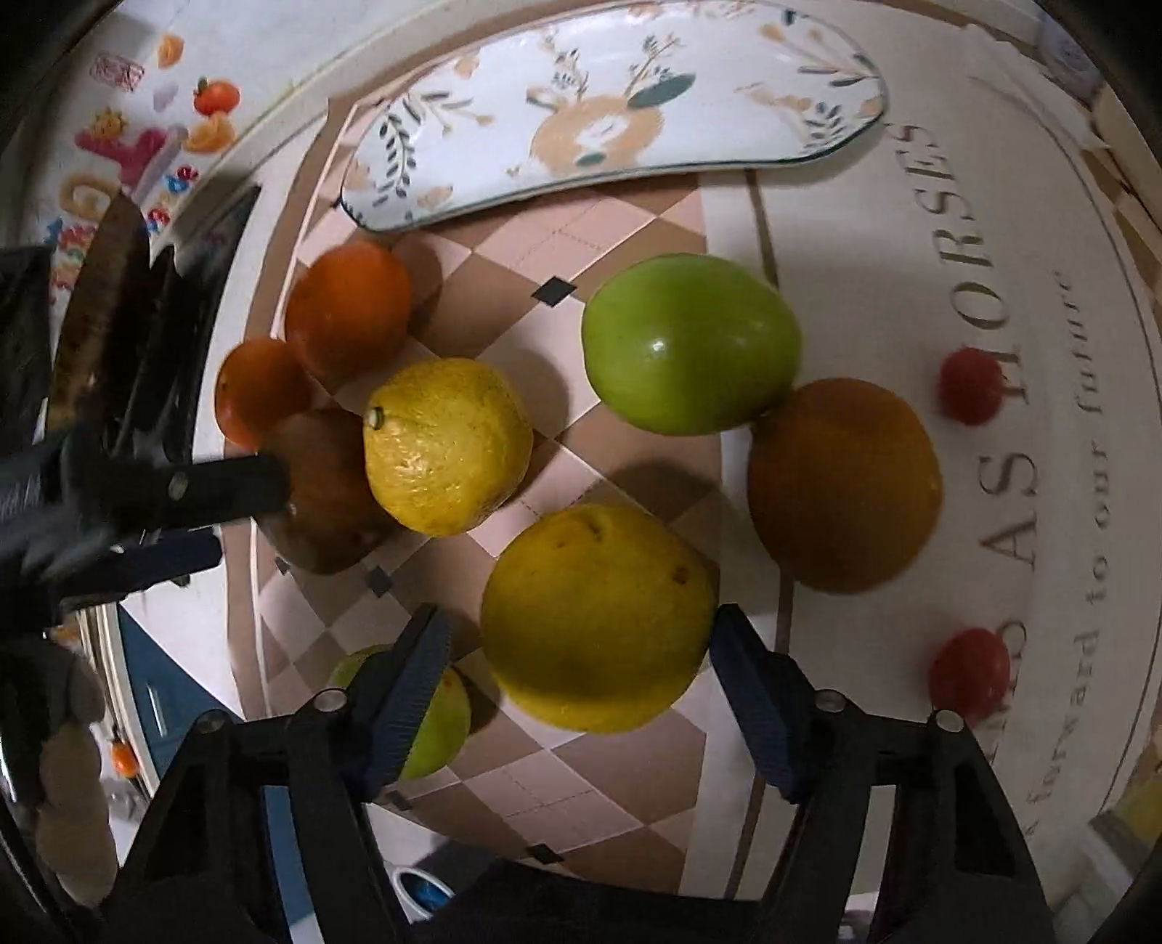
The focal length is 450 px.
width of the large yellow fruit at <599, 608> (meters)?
0.06 meters
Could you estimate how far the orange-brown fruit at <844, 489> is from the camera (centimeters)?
8 centimeters
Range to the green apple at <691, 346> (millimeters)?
97 millimeters
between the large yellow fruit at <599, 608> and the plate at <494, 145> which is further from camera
the plate
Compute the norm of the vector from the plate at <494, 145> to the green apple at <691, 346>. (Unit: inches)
7 inches
